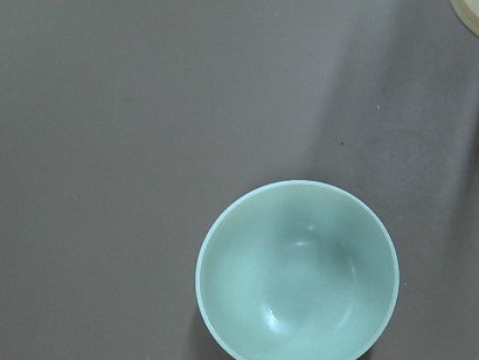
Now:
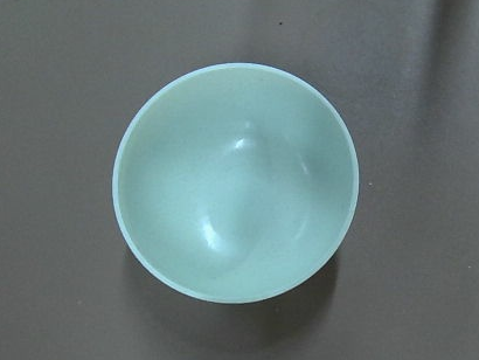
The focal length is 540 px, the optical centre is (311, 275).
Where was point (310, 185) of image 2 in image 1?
[354, 281]
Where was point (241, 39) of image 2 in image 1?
[307, 153]
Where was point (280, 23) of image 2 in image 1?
[341, 143]
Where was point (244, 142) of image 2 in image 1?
[303, 241]
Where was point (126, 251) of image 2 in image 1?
[194, 321]
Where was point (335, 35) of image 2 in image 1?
[386, 158]
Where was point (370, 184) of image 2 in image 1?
[405, 284]
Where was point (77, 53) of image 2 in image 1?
[172, 151]
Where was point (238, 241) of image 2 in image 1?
[289, 321]
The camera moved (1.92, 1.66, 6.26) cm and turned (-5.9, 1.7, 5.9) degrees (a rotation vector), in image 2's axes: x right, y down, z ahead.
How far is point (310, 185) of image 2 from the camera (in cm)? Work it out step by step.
Same point in image 1: (354, 281)
Lens distortion: small
Without the rotation = (354, 281) rotated by (5.9, -1.7, -5.9) degrees = (336, 222)
Disparity in y = 222 - 185 = 37 px
Pixels from centre = 222 - 275 = -53 px
Depth = (focal length · move down - pixels from centre · move ahead) / disparity = (540 · 1.66 - (-53) · 6.26) / 37 = (896.4 - (-331.78)) / 37 = 1228.18 / 37 = 33.2 cm
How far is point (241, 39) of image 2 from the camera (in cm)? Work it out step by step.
Same point in image 1: (307, 153)
Lens distortion: small
Without the rotation = (307, 153) rotated by (5.9, -1.7, -5.9) degrees = (275, 95)
Disparity in y = 95 - 39 = 56 px
Pixels from centre = 95 - 275 = -180 px
Depth = (focal length · move down - pixels from centre · move ahead) / disparity = (540 · 1.66 - (-180) · 6.26) / 56 = (896.4 - (-1126.8)) / 56 = 2023.2 / 56 = 36.1 cm
